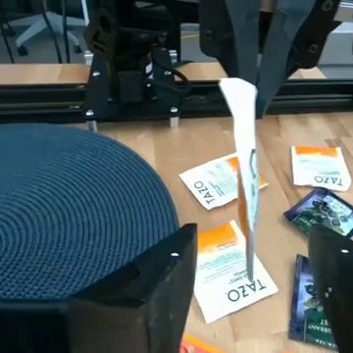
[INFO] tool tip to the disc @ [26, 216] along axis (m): 0.18
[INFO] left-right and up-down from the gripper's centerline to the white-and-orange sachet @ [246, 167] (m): left 0.00, up 0.02
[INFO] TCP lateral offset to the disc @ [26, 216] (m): left 0.21
